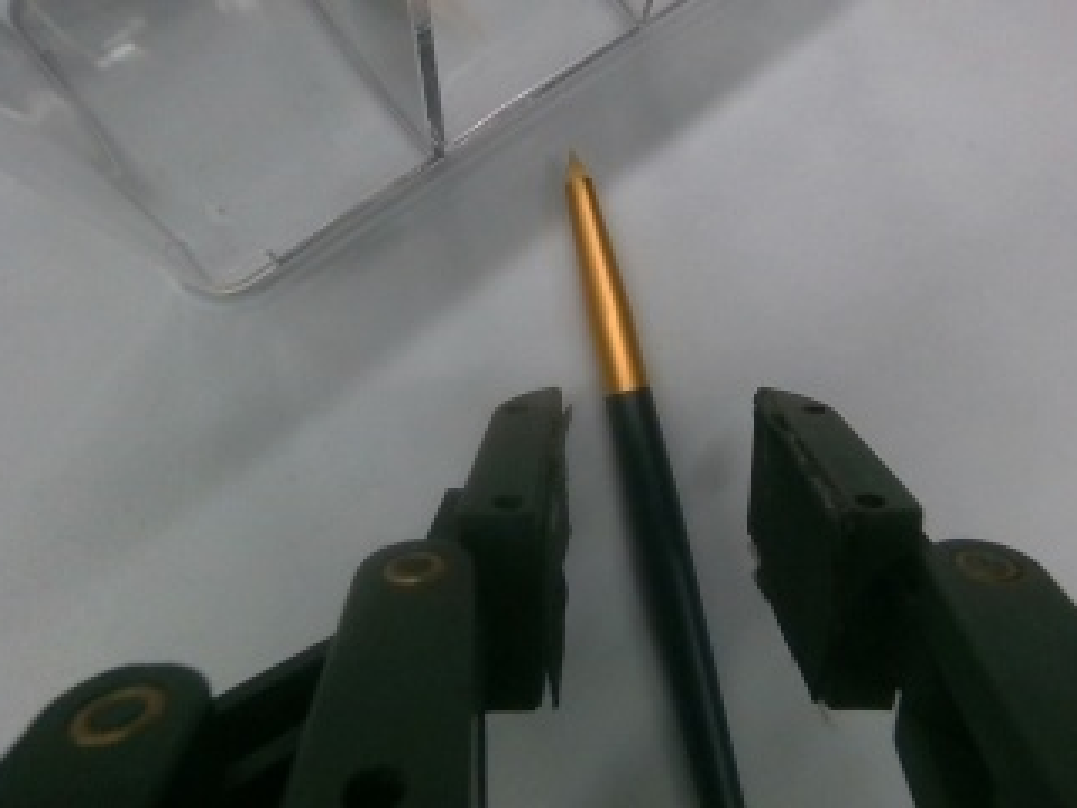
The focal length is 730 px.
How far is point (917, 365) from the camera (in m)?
0.13
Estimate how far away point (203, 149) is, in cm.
11.2
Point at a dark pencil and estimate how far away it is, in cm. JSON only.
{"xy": [644, 473], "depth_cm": 11.5}
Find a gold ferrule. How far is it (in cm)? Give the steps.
Position in the image: (610, 314)
Edges: (575, 159), (626, 389)
Size in pixels = sqrt((626 - 575)**2 + (389 - 159)**2) = 236 px
Real size ~ 3.9 cm
Distance from the camera = focal length * real size / size in pixels = 730 * 3.9 / 236 = 12.1 cm
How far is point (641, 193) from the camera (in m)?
0.12
